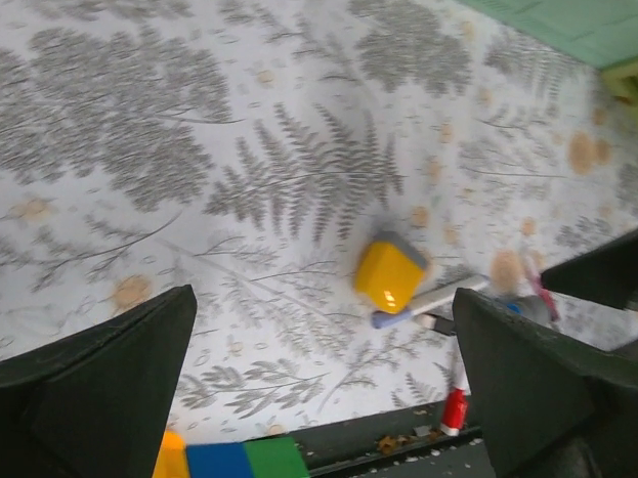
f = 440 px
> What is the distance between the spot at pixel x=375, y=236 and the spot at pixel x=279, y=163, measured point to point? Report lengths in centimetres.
about 9.3 cm
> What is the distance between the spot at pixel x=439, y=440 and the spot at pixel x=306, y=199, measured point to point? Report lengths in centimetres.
about 24.9 cm
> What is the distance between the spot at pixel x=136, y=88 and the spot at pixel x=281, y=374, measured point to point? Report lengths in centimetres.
about 20.1 cm
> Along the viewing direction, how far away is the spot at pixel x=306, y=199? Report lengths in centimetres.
about 31.0 cm
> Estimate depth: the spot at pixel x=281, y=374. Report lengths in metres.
about 0.301 m
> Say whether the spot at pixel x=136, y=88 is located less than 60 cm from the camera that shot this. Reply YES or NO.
YES
